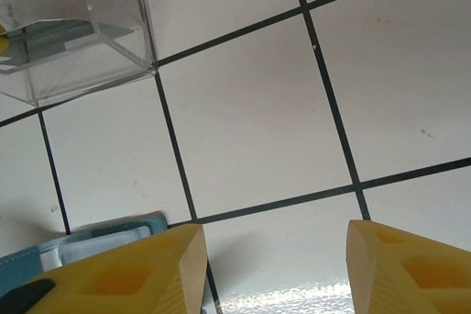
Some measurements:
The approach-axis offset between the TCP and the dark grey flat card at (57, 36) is 152 millimetres.
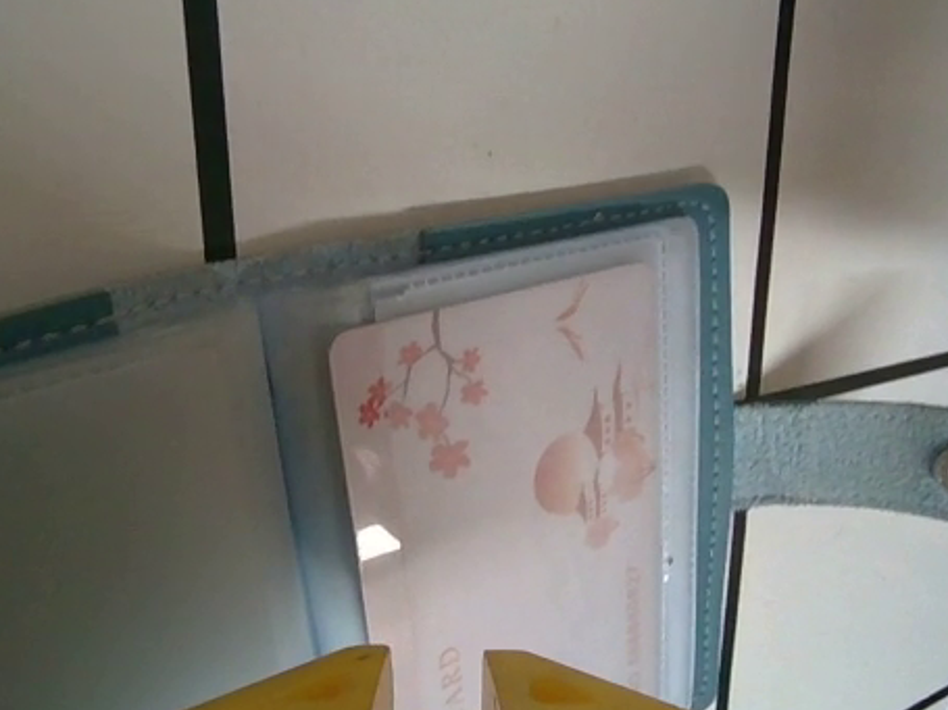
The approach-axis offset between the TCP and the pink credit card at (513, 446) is 40 millimetres.
